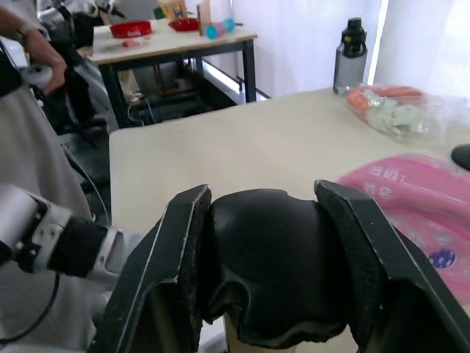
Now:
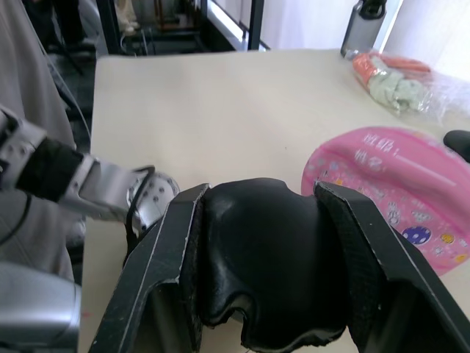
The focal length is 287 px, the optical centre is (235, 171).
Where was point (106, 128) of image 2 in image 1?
[124, 196]
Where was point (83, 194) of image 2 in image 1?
[109, 267]
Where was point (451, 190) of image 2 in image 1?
[465, 208]
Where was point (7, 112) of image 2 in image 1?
[37, 198]
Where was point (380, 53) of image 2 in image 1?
[371, 85]
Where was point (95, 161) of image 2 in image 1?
[118, 232]
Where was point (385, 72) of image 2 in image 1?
[379, 102]
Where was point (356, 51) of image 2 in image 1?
[347, 88]
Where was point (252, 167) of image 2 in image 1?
hidden
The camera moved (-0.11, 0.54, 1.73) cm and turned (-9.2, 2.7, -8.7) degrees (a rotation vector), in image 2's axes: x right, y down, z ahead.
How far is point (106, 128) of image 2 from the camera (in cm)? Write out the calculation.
Same point in image 1: (124, 196)
Lens distortion: small
Without the rotation = (124, 196) rotated by (9.2, -2.7, 8.7) degrees = (109, 131)
Parallax in x = 109 − 106 = 3 px, too small to triangulate
Depth ≈ 54.1 cm
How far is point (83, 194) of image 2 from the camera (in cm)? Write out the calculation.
Same point in image 1: (109, 267)
Lens distortion: small
Without the rotation = (109, 267) rotated by (9.2, -2.7, 8.7) degrees = (88, 199)
Parallax in x = 88 − 83 = 5 px, too small to triangulate
Depth ≈ 29.5 cm
